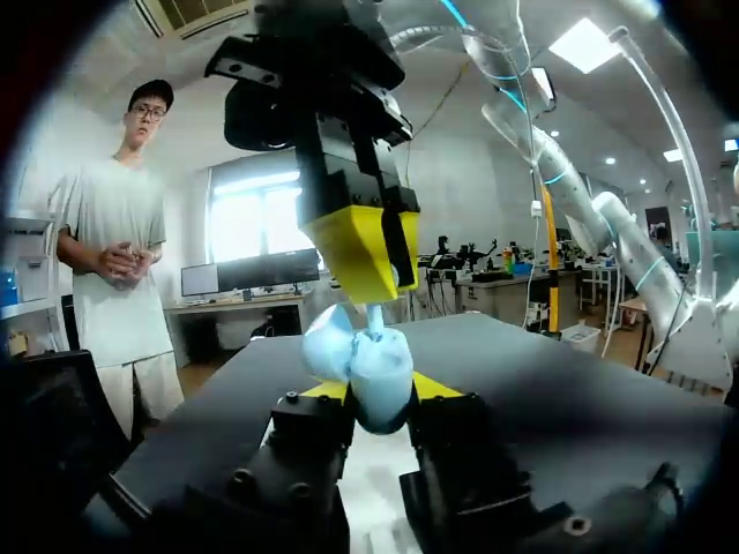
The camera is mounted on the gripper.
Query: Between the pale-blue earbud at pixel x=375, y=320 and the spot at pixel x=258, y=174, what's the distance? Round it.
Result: Approx. 318 cm
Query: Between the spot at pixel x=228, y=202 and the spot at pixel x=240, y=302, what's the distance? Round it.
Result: Approx. 155 cm
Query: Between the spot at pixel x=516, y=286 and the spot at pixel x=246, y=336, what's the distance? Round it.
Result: Approx. 273 cm
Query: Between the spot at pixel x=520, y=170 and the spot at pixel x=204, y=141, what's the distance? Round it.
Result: Approx. 413 cm
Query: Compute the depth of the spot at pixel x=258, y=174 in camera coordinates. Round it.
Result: Approx. 254 cm
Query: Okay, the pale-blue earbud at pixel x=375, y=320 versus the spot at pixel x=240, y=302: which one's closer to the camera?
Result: The pale-blue earbud at pixel x=375, y=320
